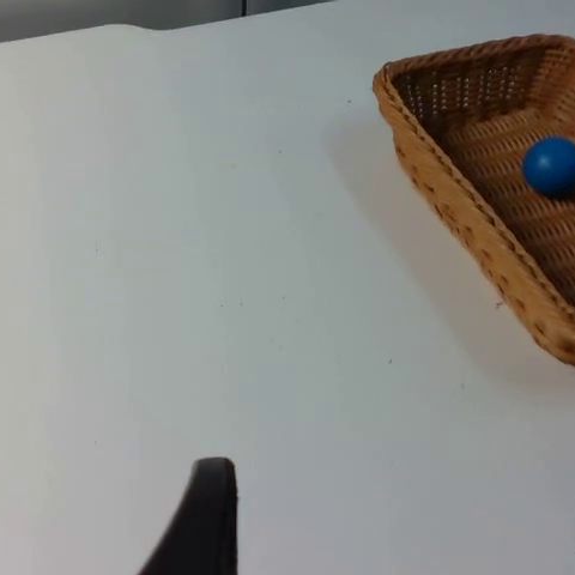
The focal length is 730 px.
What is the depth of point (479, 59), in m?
0.62
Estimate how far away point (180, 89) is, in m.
0.70
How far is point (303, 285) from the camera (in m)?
0.54
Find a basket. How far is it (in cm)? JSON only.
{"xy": [465, 110], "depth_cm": 64.1}
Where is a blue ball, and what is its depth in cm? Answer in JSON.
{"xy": [552, 167], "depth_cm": 56.1}
